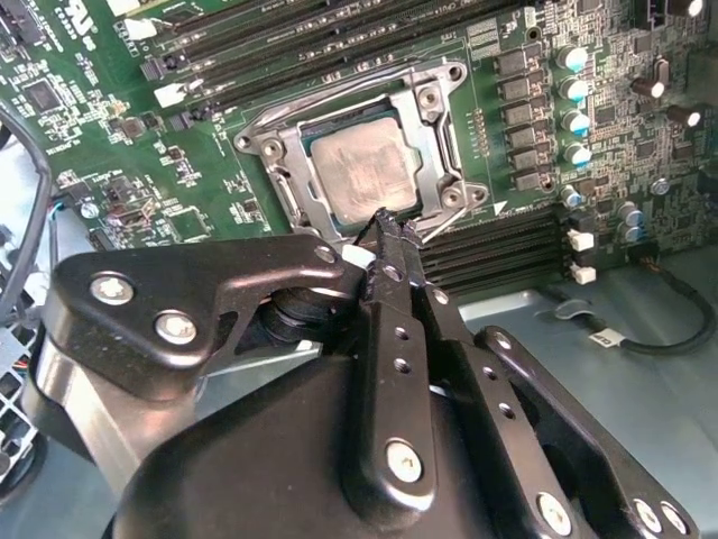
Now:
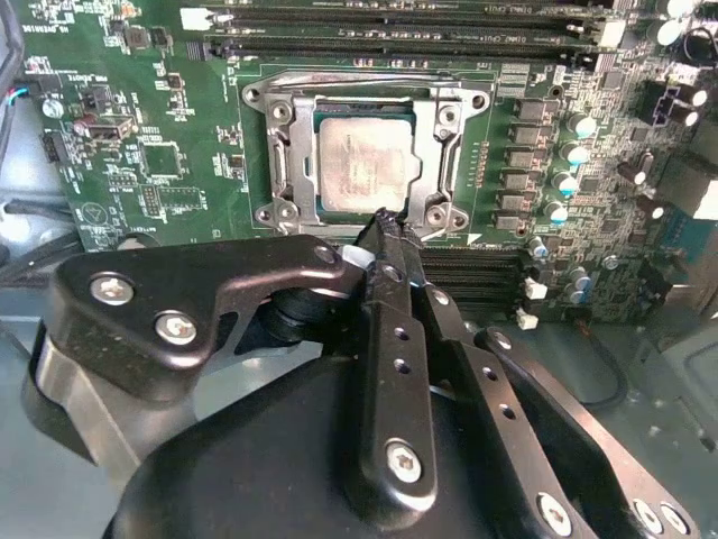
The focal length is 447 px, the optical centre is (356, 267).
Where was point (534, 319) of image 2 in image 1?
[591, 271]
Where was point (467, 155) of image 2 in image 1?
[463, 129]
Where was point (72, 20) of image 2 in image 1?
[80, 132]
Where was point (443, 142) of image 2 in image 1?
[433, 124]
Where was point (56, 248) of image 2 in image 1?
hidden
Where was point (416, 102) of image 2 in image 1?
[393, 96]
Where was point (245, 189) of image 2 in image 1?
[267, 228]
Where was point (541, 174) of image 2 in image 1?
[548, 121]
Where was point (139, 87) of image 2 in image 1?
[149, 168]
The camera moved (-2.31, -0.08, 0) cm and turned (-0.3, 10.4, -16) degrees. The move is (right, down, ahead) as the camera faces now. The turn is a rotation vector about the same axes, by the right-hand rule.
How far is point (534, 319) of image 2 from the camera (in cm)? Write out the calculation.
Match in image 1: (591, 271)
Lens distortion: small
Corrected for the turn = (591, 271) rotated by (0.3, -10.4, 16) degrees = (487, 318)
Disparity in x = 487 − 534 = -47 px
Pixels from centre = 487 − 356 = 131 px
Depth = (focal length × move right − pixels from centre × move ahead) / disparity = (447 × (-2.31) − 131 × 0) / (-47) = (-1032.57 − 0) / (-47) = -1032.57 / (-47) = 22.0 cm
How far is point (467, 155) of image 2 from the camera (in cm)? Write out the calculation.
Match in image 1: (463, 129)
Lens distortion: small
Corrected for the turn = (463, 129) rotated by (0.3, -10.4, 16) degrees = (414, 154)
Disparity in x = 414 − 467 = -53 px
Pixels from centre = 414 − 356 = 58 px
Depth = (focal length × move right − pixels from centre × move ahead) / disparity = (447 × (-2.31) − 58 × 0) / (-53) = (-1032.57 − 0) / (-53) = -1032.57 / (-53) = 19.5 cm
